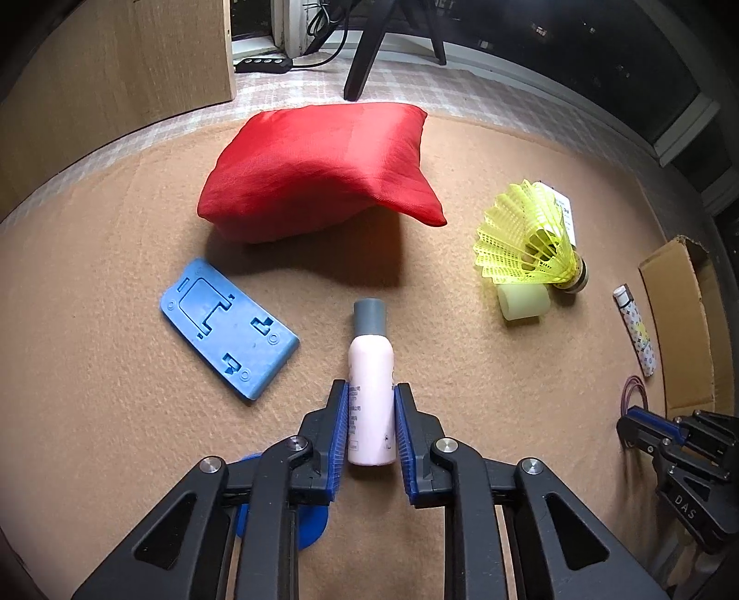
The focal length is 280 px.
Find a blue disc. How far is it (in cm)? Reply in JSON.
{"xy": [311, 525], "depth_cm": 9.3}
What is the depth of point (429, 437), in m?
0.087
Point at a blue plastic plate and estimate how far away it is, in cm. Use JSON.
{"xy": [227, 328], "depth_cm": 12.0}
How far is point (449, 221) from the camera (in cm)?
16.2
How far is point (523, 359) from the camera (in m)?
0.141
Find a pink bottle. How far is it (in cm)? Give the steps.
Position in the image: (372, 383)
Edges: (348, 382), (393, 382)
Apparent span = 393 - 348 = 45 px
True span: about 1.8 cm
Distance = focal length * true span / apparent span = 280 * 1.8 / 45 = 11.2 cm
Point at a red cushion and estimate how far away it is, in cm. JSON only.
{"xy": [319, 171], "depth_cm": 10.5}
